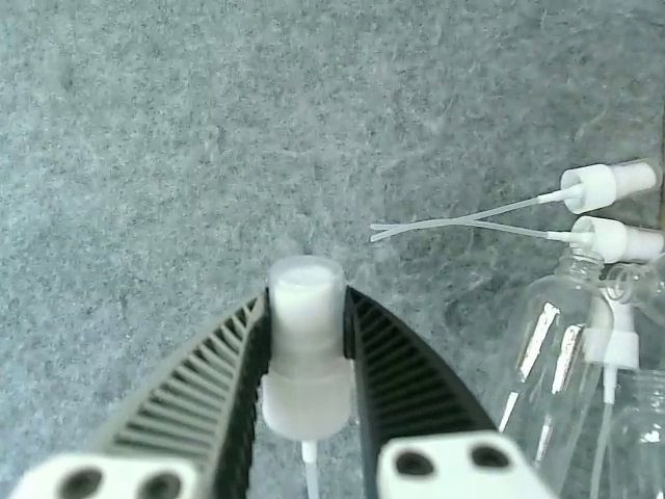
<question>I'd like the distance from the camera to the spot at x=145, y=36.</question>
<answer>23.7 cm.</answer>
<question>What is the depth value of the grey table at x=157, y=124?</question>
<answer>23.4 cm.</answer>
<question>Which one is closer up, the spot at x=406, y=482 or the spot at x=631, y=173?</question>
<answer>The spot at x=406, y=482.</answer>
<question>What distance is the spot at x=329, y=106 from the camera at?</question>
<answer>23.7 cm.</answer>
<question>how far is the spot at x=191, y=111 from the grey table at x=157, y=124 in real life</question>
<answer>1.8 cm.</answer>
<question>What is the true 3D distance from the spot at x=21, y=45 to the spot at x=406, y=482?</question>
<answer>26.6 cm.</answer>
<question>How far away from the viewer does the spot at x=21, y=45 sit?</question>
<answer>23.3 cm.</answer>
